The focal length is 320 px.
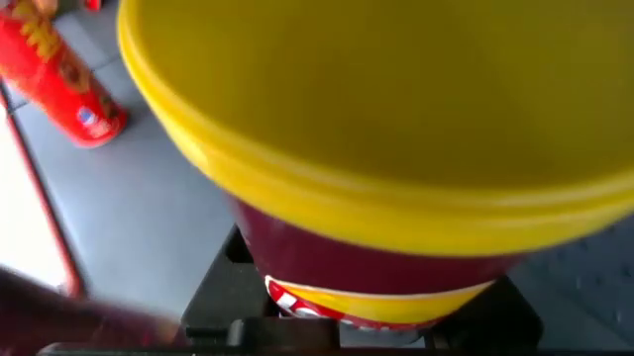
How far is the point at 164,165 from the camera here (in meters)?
0.351

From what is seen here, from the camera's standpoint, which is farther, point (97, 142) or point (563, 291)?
point (97, 142)

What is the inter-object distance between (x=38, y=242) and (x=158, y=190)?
12.0 cm

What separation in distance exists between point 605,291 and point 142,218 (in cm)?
38.4

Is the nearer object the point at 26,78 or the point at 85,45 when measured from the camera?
the point at 26,78

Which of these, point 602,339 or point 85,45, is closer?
point 602,339

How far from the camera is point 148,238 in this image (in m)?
0.302

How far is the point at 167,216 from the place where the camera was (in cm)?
31.4

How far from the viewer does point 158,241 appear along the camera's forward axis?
0.983 feet

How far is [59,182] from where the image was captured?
0.349 meters

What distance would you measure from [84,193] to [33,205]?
5.4 cm

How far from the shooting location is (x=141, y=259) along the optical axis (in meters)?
0.290

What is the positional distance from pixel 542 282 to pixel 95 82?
1.492 ft

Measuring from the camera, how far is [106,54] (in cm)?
48.5

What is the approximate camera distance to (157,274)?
28.1 cm

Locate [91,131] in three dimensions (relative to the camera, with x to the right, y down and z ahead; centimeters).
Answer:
(-24.5, -5.3, 35.4)

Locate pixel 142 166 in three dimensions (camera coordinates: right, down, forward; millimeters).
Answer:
(-189, -14, 353)

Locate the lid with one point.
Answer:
(376, 118)
